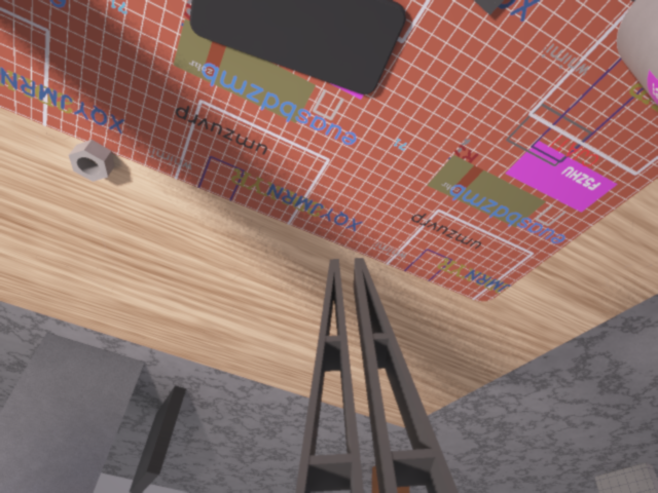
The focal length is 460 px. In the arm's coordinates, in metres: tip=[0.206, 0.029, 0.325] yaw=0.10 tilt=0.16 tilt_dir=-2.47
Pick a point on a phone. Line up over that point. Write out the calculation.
Phone: pixel (308, 35)
Where the gripper would land: above the picture
Error right in the picture ≈ -0.041 m
Error up in the picture ≈ -0.034 m
Picture right, in the arm's axes = (cos(yaw), sin(yaw)) = (cos(0.10), sin(0.10)) = (0.995, 0.100)
Picture up, in the arm's axes = (-sin(yaw), cos(yaw)) = (-0.100, 0.995)
Move = error right × picture right + error up × picture up = -0.041 × (0.995, 0.100) + (-0.034) × (-0.100, 0.995) = (-0.037, -0.038) m
Target = tip + move = (0.206, 0.029) + (-0.037, -0.038) = (0.169, -0.009) m
Distance to move = √((-0.037)² + (-0.038)²) = 0.053 m
Lined up to begin with (within 0.02 m)? 0.053 ≥ 0.02, so no
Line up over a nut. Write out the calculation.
Nut: pixel (89, 165)
Where the gripper would land: above the picture
Error right in the picture ≈ -0.256 m
Error up in the picture ≈ -0.165 m
Picture right, in the arm's axes = (cos(yaw), sin(yaw)) = (cos(0.10), sin(0.10)) = (0.995, 0.100)
Picture up, in the arm's axes = (-sin(yaw), cos(yaw)) = (-0.100, 0.995)
Move = error right × picture right + error up × picture up = -0.256 × (0.995, 0.100) + (-0.165) × (-0.100, 0.995) = (-0.238, -0.190) m
Target = tip + move = (0.206, 0.029) + (-0.238, -0.190) = (-0.032, -0.161) m
Distance to move = √((-0.238)² + (-0.190)²) = 0.305 m
Lined up to begin with (within 0.02 m)? 0.305 ≥ 0.02, so no
